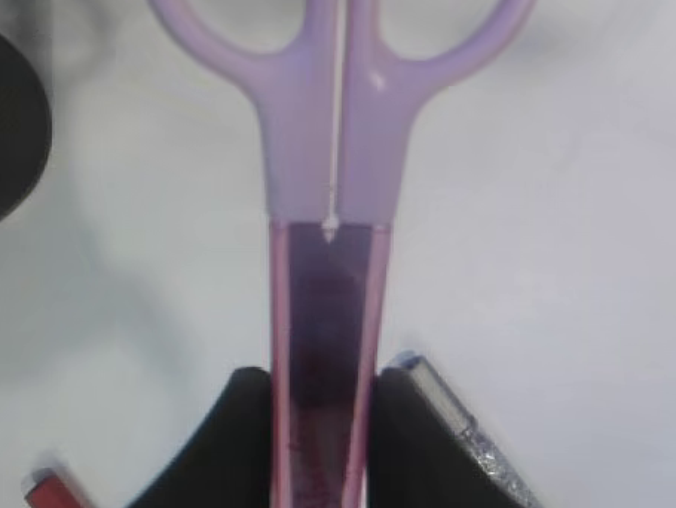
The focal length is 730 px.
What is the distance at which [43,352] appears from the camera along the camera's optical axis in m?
0.261

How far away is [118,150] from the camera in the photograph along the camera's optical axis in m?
0.262

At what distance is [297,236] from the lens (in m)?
0.109

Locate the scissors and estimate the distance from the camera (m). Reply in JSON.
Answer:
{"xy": [335, 193], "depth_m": 0.108}

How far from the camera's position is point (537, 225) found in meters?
0.286

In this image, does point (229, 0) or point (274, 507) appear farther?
point (229, 0)

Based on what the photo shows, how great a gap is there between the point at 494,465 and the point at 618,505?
5.8cm

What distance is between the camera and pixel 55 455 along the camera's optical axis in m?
0.263

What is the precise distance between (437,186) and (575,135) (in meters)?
0.058

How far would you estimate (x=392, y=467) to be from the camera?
0.306 feet

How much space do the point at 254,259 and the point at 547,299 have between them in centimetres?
11.4

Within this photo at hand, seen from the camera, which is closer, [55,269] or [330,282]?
[330,282]

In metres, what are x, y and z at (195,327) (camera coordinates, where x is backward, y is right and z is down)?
(-0.269, -0.053, 0.027)

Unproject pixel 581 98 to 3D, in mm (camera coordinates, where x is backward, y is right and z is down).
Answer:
(-286, 94, -60)

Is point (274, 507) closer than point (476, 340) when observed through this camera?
Yes

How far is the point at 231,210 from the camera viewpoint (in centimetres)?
26.8

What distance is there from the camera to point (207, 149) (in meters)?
0.266

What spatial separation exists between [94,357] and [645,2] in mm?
248
